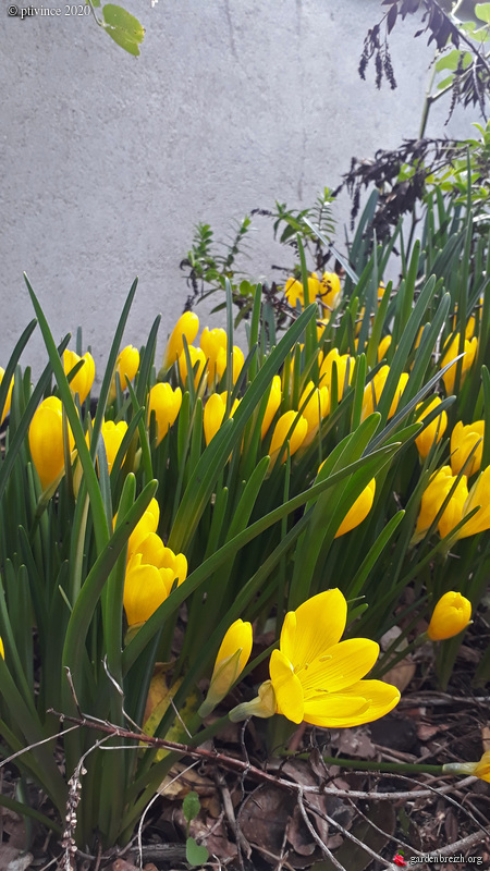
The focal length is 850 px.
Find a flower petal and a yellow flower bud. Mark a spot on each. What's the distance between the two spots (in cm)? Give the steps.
Flower petal: pixel (358, 701), depth ≈ 31.9 cm
Yellow flower bud: pixel (228, 664), depth ≈ 34.1 cm
Offset across the image ≈ 5.0 cm
Depth offset = 34.1 - 31.9 = 2.2 cm
Straight-line distance = √(offset across the image² + depth offset²) = √(5.0² + 2.2²) = 5.5 cm
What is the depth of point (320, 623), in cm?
34.5
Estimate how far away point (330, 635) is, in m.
0.346
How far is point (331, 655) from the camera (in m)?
0.341
